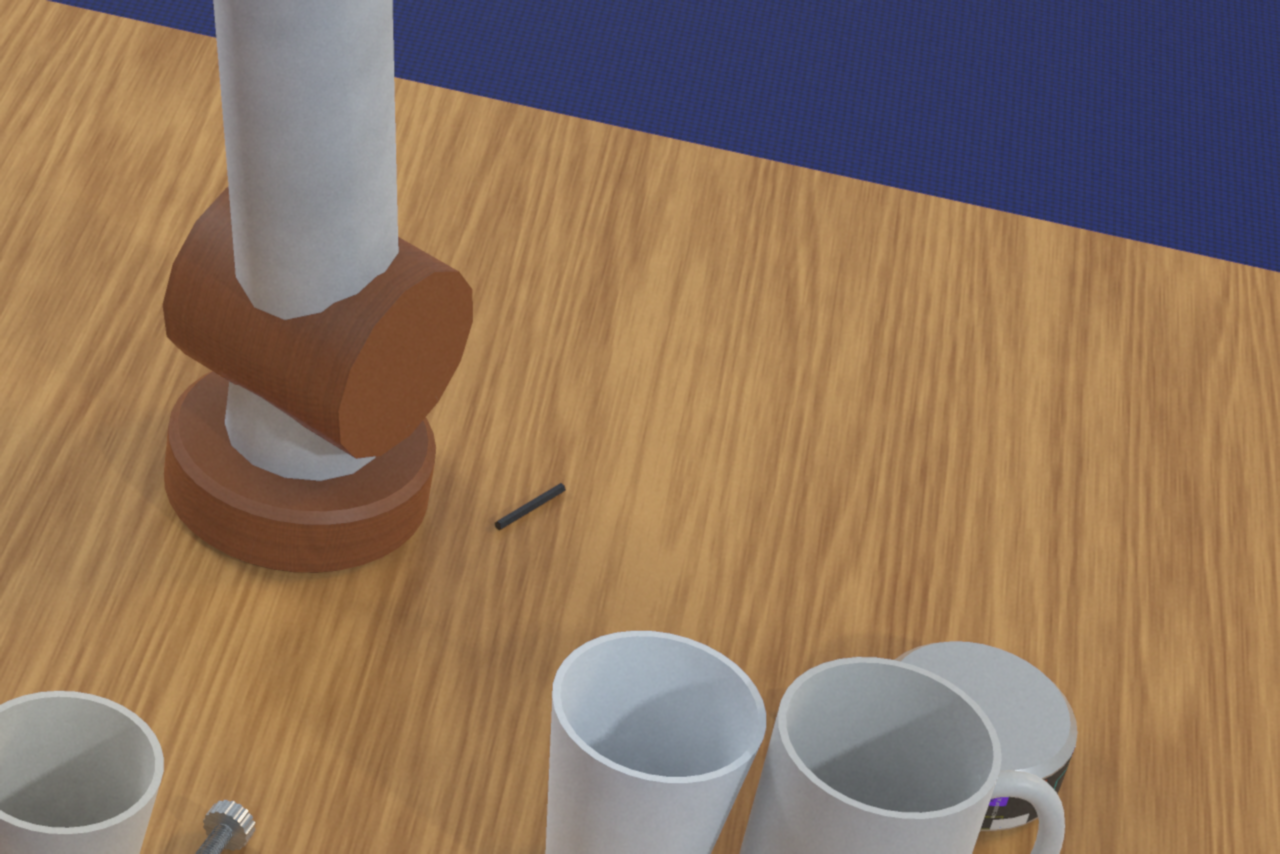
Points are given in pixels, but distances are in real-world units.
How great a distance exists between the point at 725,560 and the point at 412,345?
0.19 metres

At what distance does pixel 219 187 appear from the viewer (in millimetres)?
1517

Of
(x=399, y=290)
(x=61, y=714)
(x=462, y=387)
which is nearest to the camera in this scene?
(x=61, y=714)

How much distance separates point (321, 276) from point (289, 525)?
0.12m

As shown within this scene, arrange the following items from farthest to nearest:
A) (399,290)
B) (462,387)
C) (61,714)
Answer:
(462,387), (399,290), (61,714)

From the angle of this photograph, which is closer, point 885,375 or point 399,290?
point 399,290

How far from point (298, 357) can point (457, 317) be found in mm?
79

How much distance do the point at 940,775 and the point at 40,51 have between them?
68.9 centimetres

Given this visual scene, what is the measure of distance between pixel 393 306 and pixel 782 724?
251mm

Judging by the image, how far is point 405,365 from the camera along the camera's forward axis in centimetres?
126.4

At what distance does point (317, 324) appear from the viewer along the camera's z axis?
4.048 feet

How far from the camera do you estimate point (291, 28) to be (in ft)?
3.68

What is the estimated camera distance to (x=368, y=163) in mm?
1188

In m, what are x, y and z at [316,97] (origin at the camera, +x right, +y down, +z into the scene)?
(-0.123, -0.125, 1.148)

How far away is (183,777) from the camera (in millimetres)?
1196

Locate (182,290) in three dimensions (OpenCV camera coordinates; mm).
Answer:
(-191, -57, 1263)

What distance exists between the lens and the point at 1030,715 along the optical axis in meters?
1.26

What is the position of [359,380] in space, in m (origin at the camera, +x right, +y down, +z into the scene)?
(-0.115, -0.019, 1.237)

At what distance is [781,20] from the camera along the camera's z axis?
345.1cm

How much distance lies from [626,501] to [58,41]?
44.2 centimetres

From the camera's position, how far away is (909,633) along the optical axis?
1339 mm

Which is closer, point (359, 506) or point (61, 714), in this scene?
point (61, 714)
